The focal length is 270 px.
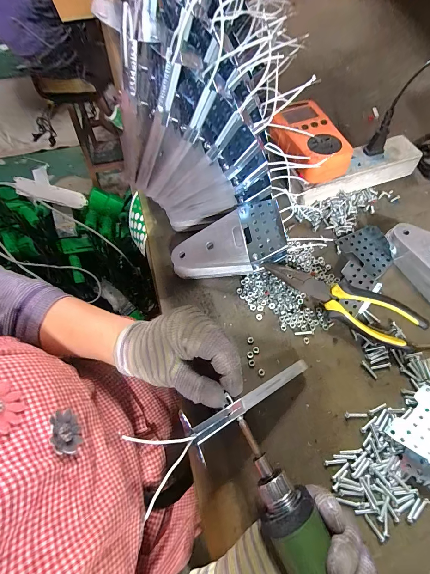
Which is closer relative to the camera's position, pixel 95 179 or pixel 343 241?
pixel 343 241

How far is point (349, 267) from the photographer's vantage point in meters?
0.328

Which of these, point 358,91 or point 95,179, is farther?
point 95,179

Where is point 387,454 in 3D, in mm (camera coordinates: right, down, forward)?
(172, 166, 238)

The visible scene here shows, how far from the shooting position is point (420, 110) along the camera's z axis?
0.476 metres

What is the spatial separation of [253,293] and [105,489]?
0.789ft

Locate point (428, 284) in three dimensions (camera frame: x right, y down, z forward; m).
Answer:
(0.259, -0.001, 0.305)

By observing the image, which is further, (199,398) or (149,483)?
(149,483)

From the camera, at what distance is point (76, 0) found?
608mm

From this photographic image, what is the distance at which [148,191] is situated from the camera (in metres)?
0.329

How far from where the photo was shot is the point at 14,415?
0.657 feet

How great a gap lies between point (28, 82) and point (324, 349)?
2206 mm

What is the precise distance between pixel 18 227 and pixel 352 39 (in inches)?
38.63

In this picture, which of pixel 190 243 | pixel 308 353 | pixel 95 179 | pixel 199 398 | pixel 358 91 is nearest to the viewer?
pixel 199 398

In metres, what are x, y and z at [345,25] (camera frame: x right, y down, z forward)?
(0.276, -0.535, 0.591)

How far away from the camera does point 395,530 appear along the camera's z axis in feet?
0.697

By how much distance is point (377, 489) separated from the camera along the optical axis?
226mm

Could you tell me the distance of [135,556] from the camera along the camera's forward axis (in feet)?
0.725

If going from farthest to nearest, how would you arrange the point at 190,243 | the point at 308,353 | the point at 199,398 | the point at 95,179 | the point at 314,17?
1. the point at 95,179
2. the point at 314,17
3. the point at 190,243
4. the point at 308,353
5. the point at 199,398

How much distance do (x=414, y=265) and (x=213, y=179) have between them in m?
0.263

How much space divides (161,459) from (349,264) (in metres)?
0.334

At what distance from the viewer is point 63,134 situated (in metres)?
1.610

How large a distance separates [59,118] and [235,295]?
5.829 feet
